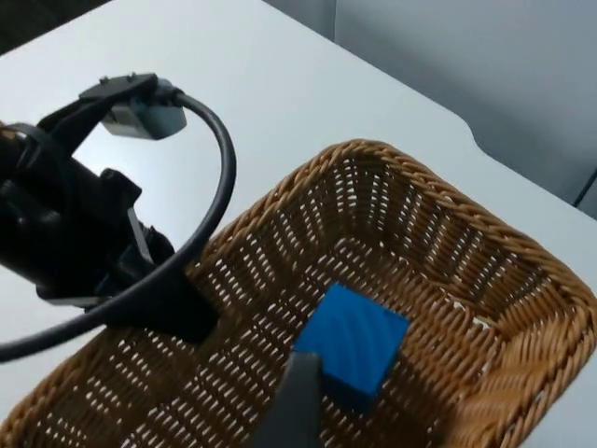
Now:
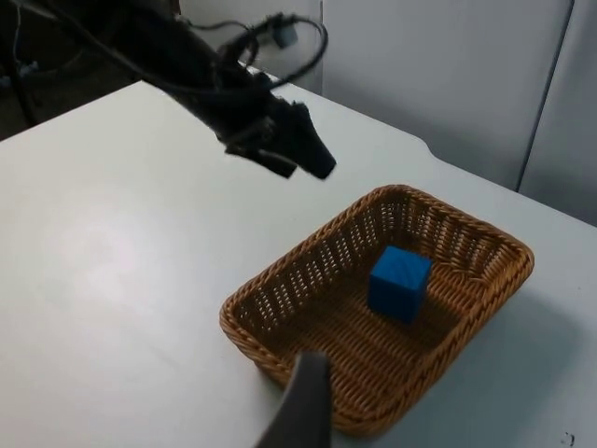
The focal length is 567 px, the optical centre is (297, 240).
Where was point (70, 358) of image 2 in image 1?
out of view
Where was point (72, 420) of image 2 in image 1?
out of view
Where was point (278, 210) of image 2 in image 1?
hidden
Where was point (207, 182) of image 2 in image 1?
[179, 171]
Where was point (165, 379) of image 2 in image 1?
out of view
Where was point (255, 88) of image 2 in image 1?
moved
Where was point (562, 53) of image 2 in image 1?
out of view
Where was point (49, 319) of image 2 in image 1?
out of view
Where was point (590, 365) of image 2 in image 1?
out of view
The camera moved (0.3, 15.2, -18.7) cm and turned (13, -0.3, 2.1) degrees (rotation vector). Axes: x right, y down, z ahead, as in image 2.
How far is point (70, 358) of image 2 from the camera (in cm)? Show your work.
Same point in image 1: out of view, so can't triangulate
Depth ≈ 58.3 cm
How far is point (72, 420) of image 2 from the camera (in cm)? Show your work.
Same point in image 1: out of view, so can't triangulate
Depth ≈ 53.2 cm
